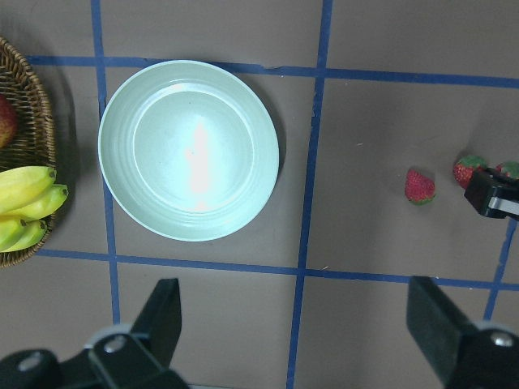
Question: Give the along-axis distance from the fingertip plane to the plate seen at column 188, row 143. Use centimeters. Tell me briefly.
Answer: 27.6 centimetres ahead.

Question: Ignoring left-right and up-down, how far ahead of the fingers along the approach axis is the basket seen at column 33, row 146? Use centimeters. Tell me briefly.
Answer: About 27.8 centimetres.

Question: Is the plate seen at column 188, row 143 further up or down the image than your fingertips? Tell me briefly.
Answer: In the image, the plate seen at column 188, row 143 appears further up.

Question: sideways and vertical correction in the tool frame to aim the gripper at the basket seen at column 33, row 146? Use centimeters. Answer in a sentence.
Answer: The gripper should go 28.2 centimetres to the left and 3.5 centimetres up.

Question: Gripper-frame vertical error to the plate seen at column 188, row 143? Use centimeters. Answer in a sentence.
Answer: In the gripper's frame, the vertical correction needed to align with the plate seen at column 188, row 143 is 3.8 centimetres up.

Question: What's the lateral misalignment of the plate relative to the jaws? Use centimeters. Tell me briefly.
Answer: Maybe 10.4 centimetres to the left.

